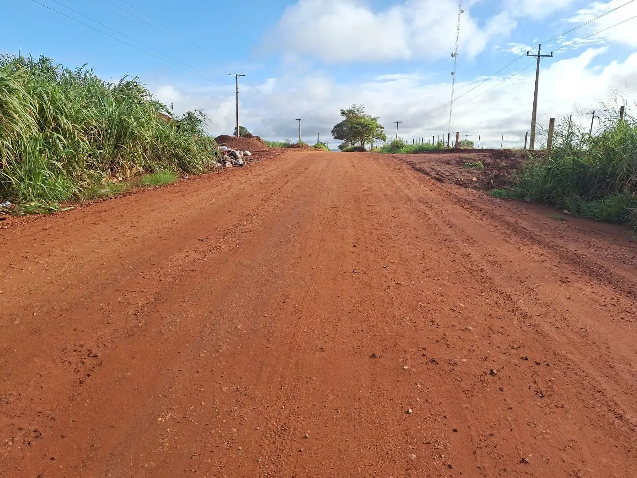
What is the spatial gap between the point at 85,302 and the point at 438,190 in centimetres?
809

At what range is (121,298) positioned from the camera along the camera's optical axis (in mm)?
3459

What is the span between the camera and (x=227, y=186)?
9531 mm

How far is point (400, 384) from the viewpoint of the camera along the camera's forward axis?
8.08 ft

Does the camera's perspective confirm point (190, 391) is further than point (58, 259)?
No

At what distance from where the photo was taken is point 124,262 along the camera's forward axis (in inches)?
167

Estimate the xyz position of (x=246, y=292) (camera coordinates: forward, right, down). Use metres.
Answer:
(3.63, -0.65, 0.48)

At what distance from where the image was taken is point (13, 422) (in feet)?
6.92

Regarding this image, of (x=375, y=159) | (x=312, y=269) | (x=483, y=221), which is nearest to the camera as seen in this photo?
(x=312, y=269)

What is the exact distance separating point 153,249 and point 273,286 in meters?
1.77

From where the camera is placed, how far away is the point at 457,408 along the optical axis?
2.28 meters

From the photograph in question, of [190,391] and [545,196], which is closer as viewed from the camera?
[190,391]

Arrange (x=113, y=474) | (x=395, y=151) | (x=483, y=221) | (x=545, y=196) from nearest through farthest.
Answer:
(x=113, y=474) → (x=483, y=221) → (x=545, y=196) → (x=395, y=151)

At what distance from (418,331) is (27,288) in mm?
3367

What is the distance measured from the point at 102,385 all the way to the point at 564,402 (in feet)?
8.85

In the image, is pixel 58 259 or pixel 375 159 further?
pixel 375 159

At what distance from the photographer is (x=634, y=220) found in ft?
20.5

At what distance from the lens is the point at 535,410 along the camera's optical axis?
228 cm

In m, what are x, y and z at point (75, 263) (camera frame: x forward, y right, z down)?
(4.18, -2.50, 0.25)

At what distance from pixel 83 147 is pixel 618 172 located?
9874 mm

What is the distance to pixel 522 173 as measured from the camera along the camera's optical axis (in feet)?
32.7

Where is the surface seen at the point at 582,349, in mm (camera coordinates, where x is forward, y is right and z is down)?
(2863, 1857, 780)

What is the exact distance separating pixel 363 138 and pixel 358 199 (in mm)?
56074
